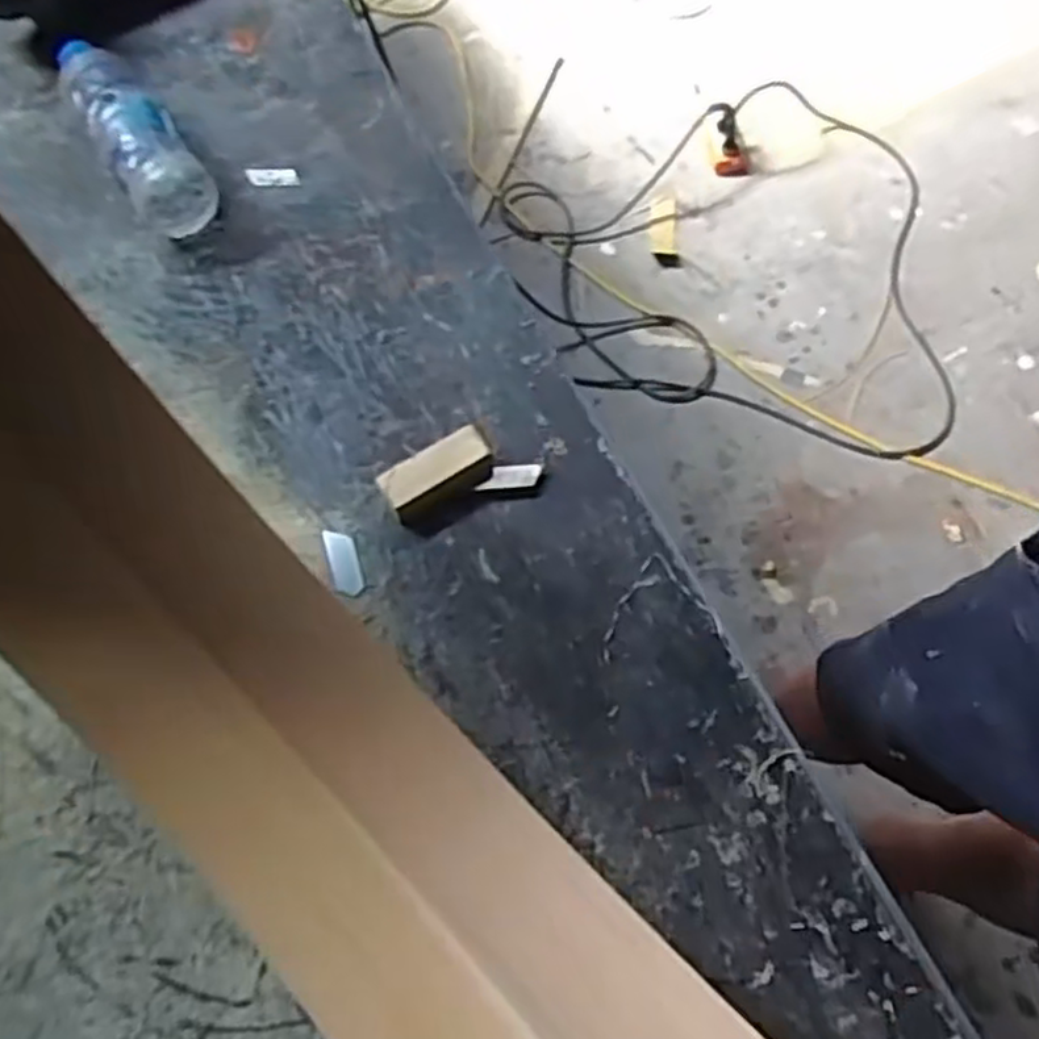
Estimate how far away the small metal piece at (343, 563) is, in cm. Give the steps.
Opposite edges: (336, 532), (352, 597)
Actual size ≈ 4.6 cm
Size in the image = √((352 - 336)² + (597 - 532)²) = 67 px
Focal length ≈ 920 px
Depth = focal length × actual size / size in the image = 920 × 4.6 / 67 = 63.2 cm
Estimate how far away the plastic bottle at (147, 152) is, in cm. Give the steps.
Opposite edges: (70, 40), (199, 232)
Actual size ≈ 19.0 cm
Size in the image = √((199 - 70)² + (232 - 40)²) = 231 px
Depth = focal length × actual size / size in the image = 920 × 19.0 / 231 = 75.7 cm
